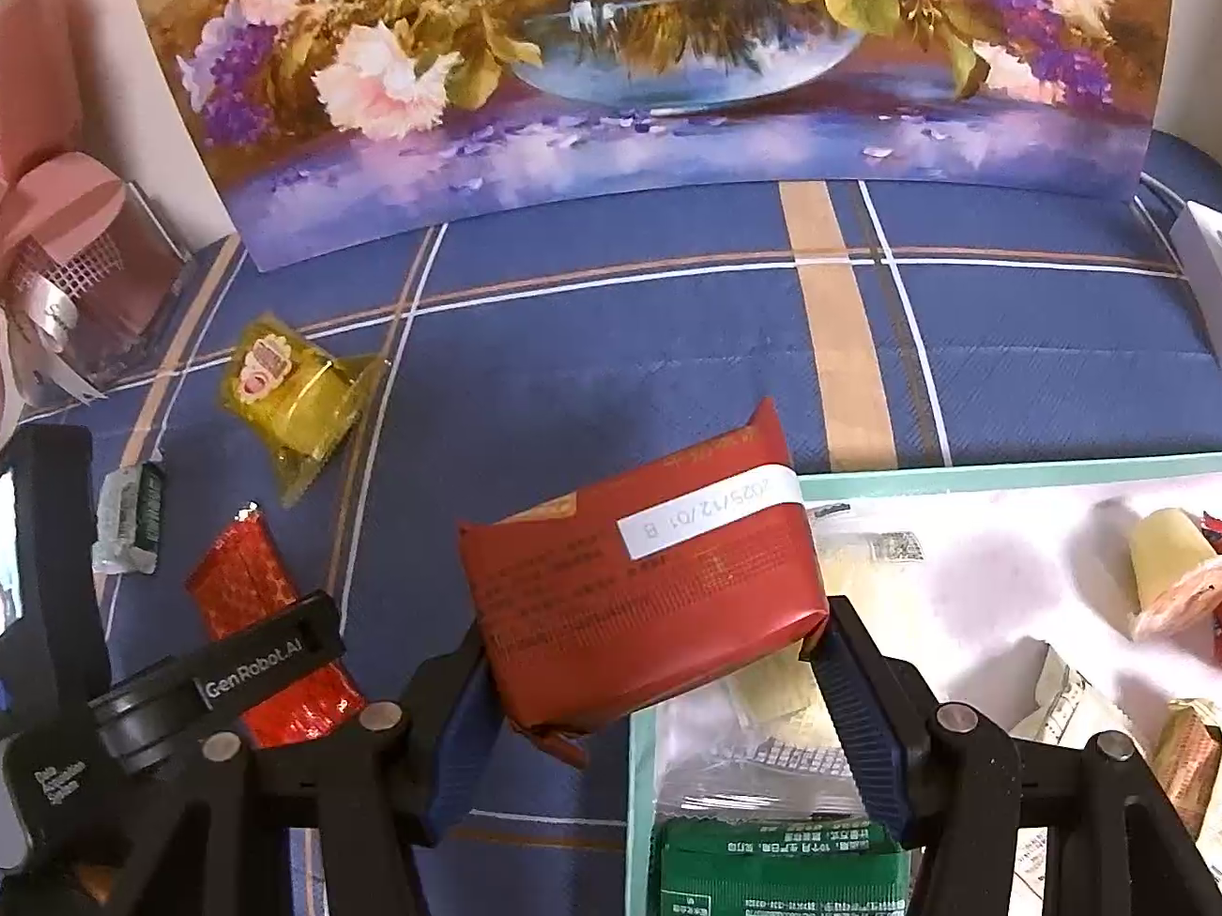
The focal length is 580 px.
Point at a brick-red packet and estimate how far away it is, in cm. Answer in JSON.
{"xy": [617, 596], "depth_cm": 9.8}
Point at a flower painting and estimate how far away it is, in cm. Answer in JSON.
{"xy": [414, 7], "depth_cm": 20.3}
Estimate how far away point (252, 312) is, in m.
0.31
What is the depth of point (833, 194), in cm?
27.3
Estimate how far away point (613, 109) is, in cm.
25.4
